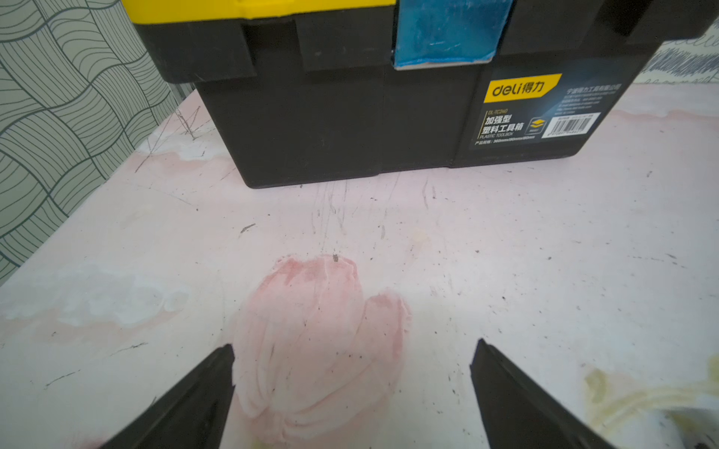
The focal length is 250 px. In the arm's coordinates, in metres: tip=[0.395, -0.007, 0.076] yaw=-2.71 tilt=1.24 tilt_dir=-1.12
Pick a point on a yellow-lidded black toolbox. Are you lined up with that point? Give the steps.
Yellow-lidded black toolbox: at (330, 116)
Where the gripper would land if lowered vertically: (361, 398)
Offset right in the picture ≈ -0.016 m
Offset up in the picture ≈ 0.156 m
Picture right, in the arm's axes = (cos(yaw), sin(yaw)) = (cos(-2.71), sin(-2.71)) = (-0.908, -0.418)
Picture up, in the arm's axes = (-sin(yaw), cos(yaw)) = (0.418, -0.908)
Move = offset right * picture right + offset up * picture up = -0.016 * (-0.908, -0.418) + 0.156 * (0.418, -0.908) = (0.080, -0.135) m
Goal = tip + move = (0.395, -0.007) + (0.080, -0.135) = (0.475, -0.142) m
Distance to move = sqrt(0.080^2 + (-0.135)^2) = 0.157 m
Lined up (within 0.02 m)? 0.157 >= 0.02, so no
